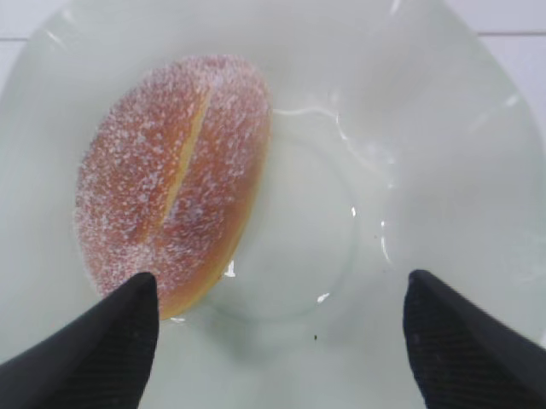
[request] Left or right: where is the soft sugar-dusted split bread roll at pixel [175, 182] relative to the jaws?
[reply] left
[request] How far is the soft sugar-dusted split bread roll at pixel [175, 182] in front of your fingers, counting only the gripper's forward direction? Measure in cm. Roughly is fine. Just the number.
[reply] 4
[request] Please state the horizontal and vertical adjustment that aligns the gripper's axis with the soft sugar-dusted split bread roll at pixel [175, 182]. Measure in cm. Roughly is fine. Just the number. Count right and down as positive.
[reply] [-4, -2]
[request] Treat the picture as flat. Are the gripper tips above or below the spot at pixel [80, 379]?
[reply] above
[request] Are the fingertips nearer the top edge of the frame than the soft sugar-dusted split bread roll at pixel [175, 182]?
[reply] no
